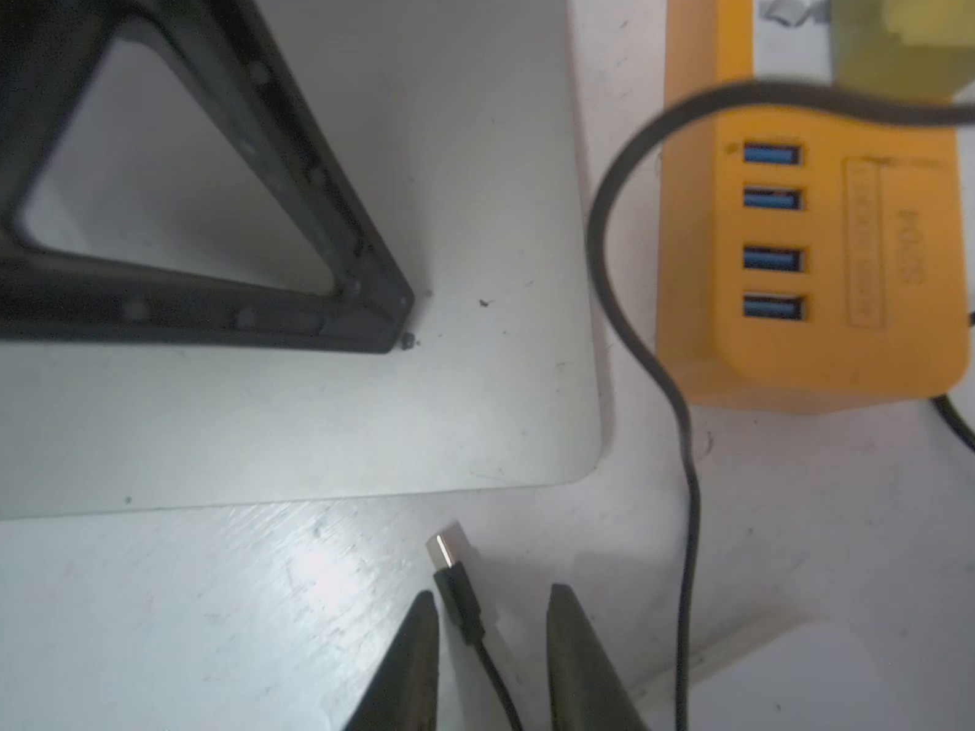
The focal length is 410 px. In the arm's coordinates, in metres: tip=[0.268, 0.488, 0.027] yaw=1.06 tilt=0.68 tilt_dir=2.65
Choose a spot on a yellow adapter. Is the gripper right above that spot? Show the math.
Yellow adapter: at (811, 253)
Where the gripper would land: (452, 602)
Error right in the picture ≈ 0.074 m
Error up in the picture ≈ 0.070 m
Picture right, in the arm's axes = (cos(yaw), sin(yaw)) = (cos(1.06), sin(1.06)) = (0.489, 0.872)
Picture up, in the arm's axes = (-sin(yaw), cos(yaw)) = (-0.872, 0.489)
Move = error right × picture right + error up × picture up = 0.074 × (0.489, 0.872) + 0.070 × (-0.872, 0.489) = (-0.025, 0.099) m
New position = tip + move = (0.268, 0.488) + (-0.025, 0.099) = (0.243, 0.587) m
Length of the move = √((-0.025)² + 0.099²) = 0.102 m
Lined up (within 0.02 m)? 0.102 ≥ 0.02, so no
